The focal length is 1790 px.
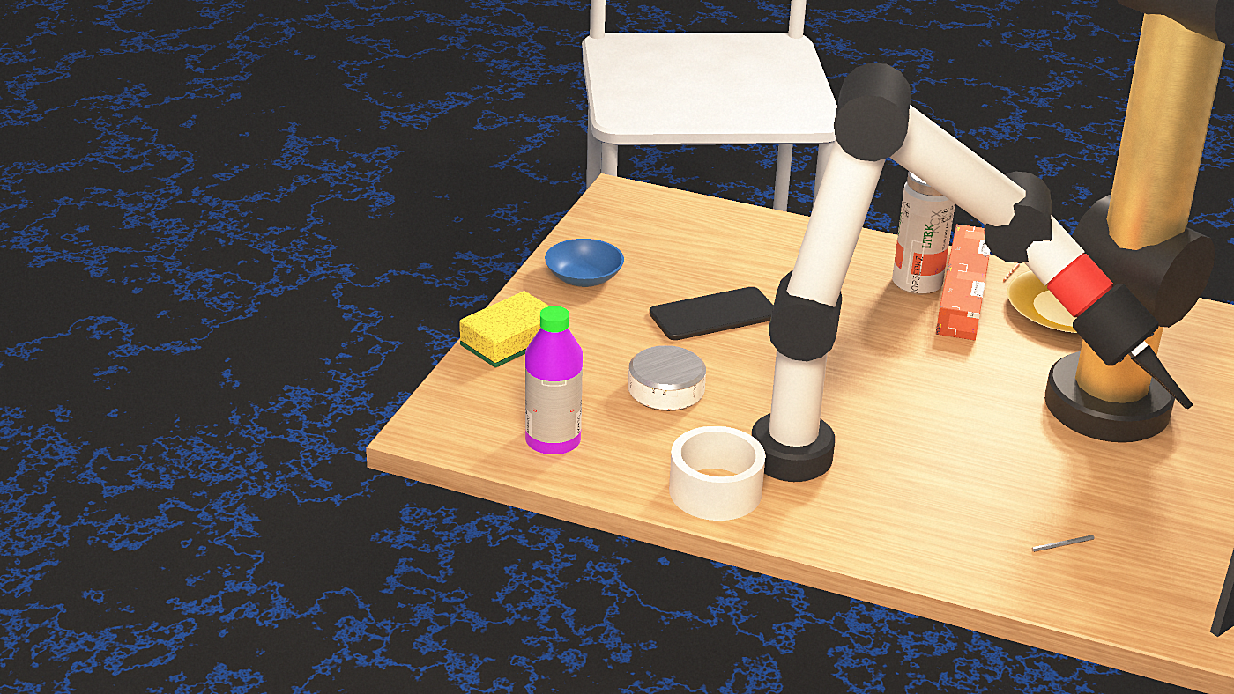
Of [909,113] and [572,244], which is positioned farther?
[572,244]

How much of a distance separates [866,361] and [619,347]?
0.929 ft

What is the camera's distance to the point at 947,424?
1939mm

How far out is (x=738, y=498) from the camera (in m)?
1.780

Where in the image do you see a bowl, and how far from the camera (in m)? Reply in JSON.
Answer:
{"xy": [584, 262], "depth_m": 2.195}

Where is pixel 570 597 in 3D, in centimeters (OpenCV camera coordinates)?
(-7.1, 38.5, 274.2)

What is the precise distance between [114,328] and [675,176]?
4.115ft

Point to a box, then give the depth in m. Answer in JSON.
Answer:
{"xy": [963, 284], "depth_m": 2.114}

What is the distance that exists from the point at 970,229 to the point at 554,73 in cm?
224.0

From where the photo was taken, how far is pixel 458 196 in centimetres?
379.4

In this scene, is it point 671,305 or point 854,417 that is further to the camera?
point 671,305

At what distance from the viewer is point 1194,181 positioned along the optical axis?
70.43 inches

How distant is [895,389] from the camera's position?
1992 millimetres

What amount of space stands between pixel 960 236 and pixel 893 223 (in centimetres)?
155.6

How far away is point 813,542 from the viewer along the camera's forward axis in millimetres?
1766

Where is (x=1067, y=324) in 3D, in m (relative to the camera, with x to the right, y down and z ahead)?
(0.532, -0.027, 2.109)

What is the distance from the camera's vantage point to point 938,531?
178.6 centimetres

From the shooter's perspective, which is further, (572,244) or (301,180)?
(301,180)

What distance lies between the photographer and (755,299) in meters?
2.127
